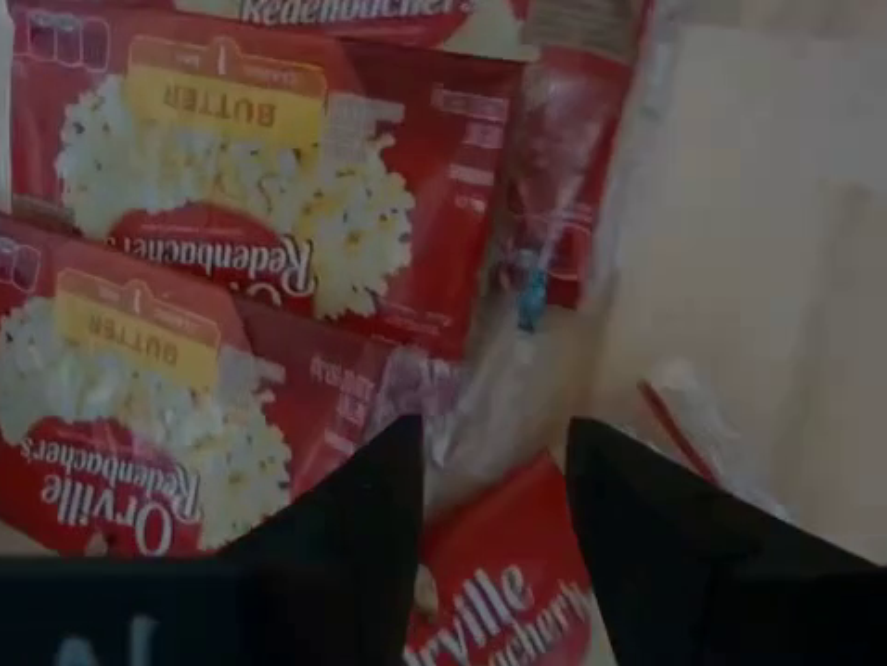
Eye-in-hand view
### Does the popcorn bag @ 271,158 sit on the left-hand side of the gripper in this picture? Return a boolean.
true

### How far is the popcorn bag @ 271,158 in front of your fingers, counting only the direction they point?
approximately 74 millimetres

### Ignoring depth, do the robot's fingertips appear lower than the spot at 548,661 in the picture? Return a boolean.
false

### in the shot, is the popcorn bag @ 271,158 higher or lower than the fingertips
higher

